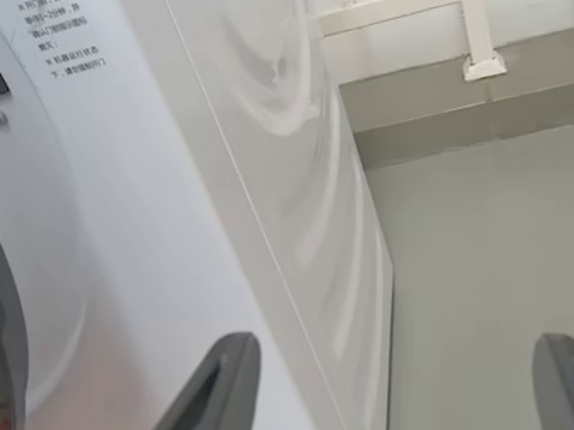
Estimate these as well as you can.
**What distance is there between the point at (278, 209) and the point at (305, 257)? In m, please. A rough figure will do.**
0.06

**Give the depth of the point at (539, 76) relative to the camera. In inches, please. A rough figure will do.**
45

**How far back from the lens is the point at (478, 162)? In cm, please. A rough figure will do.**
110

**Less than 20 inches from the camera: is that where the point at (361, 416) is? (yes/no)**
No

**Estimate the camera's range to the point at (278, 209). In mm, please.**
515

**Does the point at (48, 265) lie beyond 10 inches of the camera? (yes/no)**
Yes

